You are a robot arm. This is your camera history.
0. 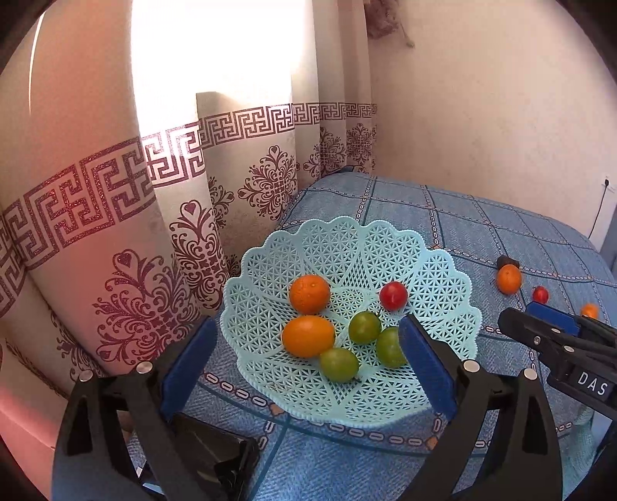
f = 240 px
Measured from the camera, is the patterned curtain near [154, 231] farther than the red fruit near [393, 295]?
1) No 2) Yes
1

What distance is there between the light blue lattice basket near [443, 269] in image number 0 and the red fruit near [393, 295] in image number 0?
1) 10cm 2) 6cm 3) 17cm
2

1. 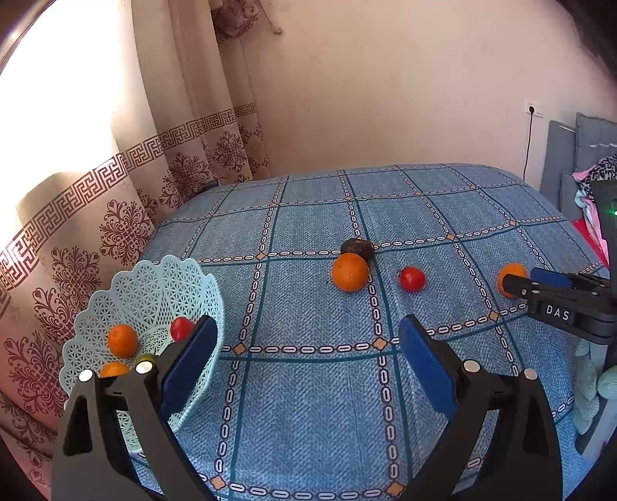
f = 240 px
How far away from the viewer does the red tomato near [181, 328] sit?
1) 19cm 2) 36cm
1

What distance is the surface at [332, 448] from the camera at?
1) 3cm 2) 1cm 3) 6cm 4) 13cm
4

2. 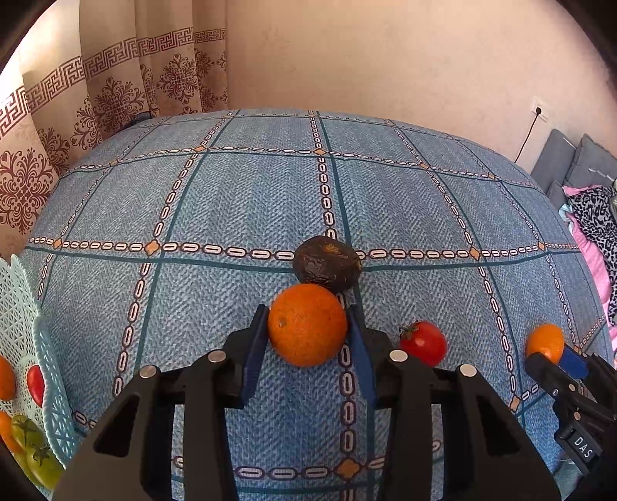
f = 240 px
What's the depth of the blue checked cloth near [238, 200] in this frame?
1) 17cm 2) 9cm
1

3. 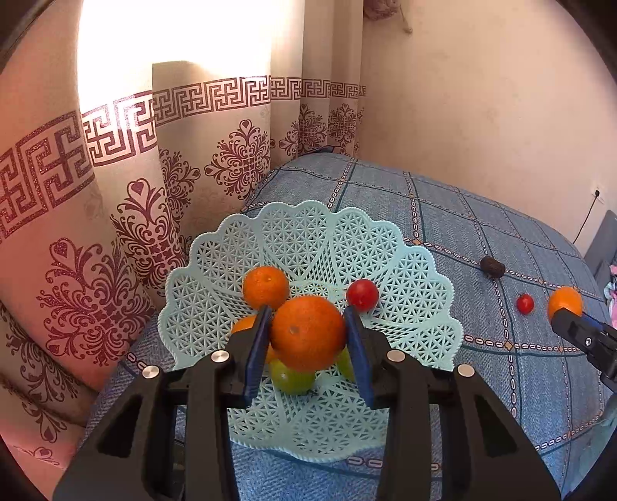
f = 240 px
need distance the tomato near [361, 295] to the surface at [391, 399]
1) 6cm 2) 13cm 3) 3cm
2

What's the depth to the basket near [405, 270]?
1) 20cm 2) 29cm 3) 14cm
1

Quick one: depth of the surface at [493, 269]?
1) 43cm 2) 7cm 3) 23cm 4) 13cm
3

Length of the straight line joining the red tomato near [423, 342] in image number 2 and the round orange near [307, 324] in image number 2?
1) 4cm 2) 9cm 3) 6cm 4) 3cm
3

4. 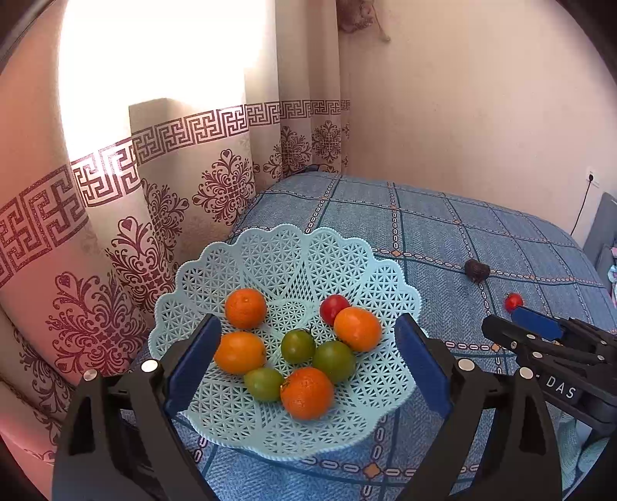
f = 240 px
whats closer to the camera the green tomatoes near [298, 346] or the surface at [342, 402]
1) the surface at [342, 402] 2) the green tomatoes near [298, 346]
1

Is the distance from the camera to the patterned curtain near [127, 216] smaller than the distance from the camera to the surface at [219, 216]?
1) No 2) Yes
2

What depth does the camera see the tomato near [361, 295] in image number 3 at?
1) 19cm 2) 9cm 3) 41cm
1

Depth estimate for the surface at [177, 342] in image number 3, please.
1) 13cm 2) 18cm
1

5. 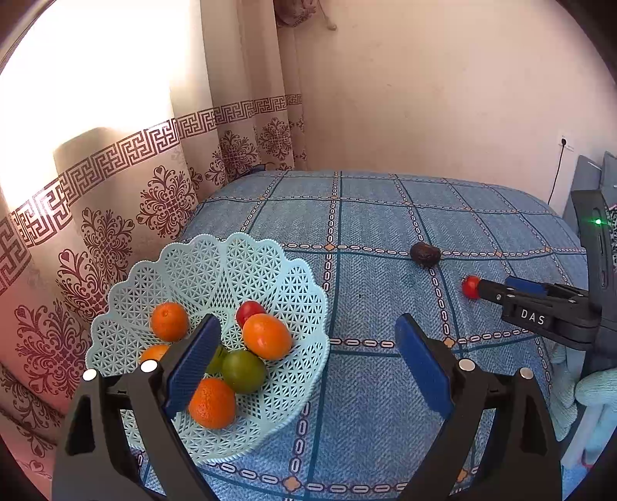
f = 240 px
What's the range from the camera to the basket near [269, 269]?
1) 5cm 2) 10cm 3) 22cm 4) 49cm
3

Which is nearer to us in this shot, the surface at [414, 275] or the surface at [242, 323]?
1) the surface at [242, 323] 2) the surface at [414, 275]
1

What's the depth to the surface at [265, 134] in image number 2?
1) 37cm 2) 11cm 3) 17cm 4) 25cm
4

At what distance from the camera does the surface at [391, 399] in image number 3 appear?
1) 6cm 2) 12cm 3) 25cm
1

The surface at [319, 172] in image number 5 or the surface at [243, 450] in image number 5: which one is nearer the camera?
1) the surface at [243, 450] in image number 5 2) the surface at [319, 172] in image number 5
1

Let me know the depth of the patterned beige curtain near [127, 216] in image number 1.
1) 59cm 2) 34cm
2

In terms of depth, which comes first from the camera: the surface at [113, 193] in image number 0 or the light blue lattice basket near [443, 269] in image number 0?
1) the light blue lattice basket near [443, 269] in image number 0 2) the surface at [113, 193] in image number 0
2

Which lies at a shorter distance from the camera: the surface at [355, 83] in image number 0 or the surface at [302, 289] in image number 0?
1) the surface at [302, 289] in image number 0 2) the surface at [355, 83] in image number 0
1

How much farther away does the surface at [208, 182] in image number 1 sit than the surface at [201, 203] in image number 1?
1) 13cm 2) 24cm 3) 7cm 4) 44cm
1

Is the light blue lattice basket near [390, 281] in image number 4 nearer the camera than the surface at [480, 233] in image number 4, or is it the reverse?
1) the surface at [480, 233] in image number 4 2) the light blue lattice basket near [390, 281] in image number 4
2

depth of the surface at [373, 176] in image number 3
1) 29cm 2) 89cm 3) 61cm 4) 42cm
4

